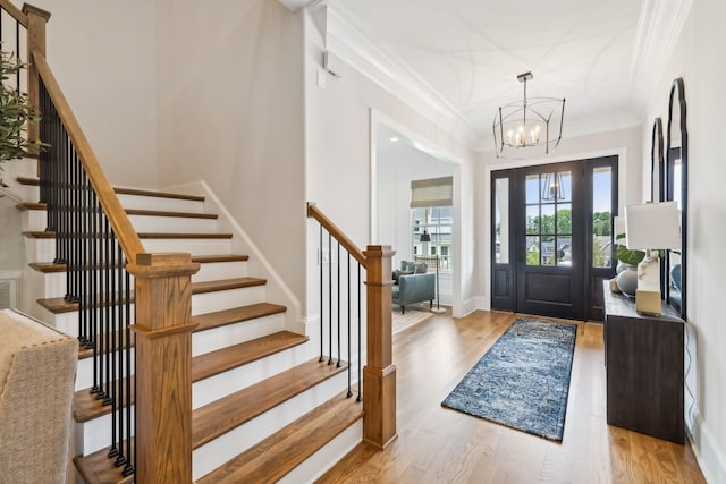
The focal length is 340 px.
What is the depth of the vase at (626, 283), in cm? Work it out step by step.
Edges: (628, 265), (628, 296)
Real size ≈ 25.9 cm
Size in pixels = 296 - 265 = 31 px
Distance from the camera = focal length × real size / size in pixels = 340 × 25.9 / 31 = 284.1 cm
